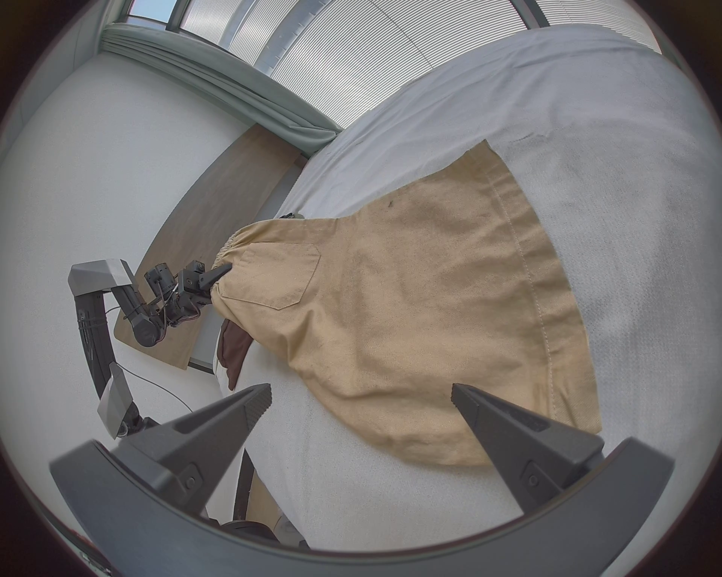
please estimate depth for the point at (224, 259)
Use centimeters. 29.7cm
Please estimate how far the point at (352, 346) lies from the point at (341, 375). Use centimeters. 2.9cm
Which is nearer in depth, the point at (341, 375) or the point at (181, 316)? The point at (341, 375)
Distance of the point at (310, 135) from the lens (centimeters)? 100.5cm
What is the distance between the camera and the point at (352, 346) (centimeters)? 18.6cm
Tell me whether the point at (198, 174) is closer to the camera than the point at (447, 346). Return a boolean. False
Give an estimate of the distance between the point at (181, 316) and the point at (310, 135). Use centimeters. 123.8cm
